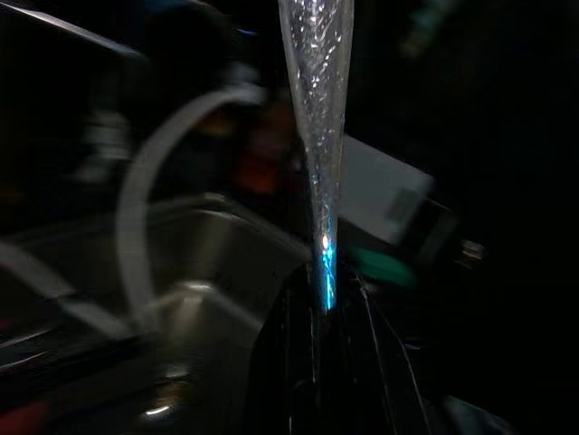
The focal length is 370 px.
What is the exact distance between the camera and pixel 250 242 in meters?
0.719

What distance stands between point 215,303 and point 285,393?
2.348ft

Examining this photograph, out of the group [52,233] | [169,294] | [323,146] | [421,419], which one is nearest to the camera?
[421,419]

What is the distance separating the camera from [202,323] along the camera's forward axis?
2.324 ft

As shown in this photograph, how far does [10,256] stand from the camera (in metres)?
0.395

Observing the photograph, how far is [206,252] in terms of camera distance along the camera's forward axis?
724 millimetres

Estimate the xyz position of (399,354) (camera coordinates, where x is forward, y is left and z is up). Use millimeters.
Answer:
(71, -20, -27)

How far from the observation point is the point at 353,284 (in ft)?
0.275

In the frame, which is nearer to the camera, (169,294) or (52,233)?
(52,233)

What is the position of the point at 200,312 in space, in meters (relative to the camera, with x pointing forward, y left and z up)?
(0.722, 0.184, -0.190)

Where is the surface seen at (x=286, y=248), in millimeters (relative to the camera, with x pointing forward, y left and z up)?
(706, 15, -64)

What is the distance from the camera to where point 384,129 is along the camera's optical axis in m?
0.910

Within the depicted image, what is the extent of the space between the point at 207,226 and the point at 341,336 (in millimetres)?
657

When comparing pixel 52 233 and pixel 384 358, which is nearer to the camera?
pixel 384 358

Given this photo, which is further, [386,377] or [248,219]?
[248,219]

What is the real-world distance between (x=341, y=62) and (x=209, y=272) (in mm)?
695

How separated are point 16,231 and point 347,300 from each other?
47.3 cm

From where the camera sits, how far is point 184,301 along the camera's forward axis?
0.727 m

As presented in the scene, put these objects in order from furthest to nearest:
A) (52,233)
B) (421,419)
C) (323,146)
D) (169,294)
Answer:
(169,294), (52,233), (323,146), (421,419)

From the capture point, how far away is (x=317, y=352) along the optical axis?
0.072 meters

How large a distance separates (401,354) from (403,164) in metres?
0.883

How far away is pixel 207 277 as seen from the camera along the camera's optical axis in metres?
0.747

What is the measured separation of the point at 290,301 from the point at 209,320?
68.0 cm
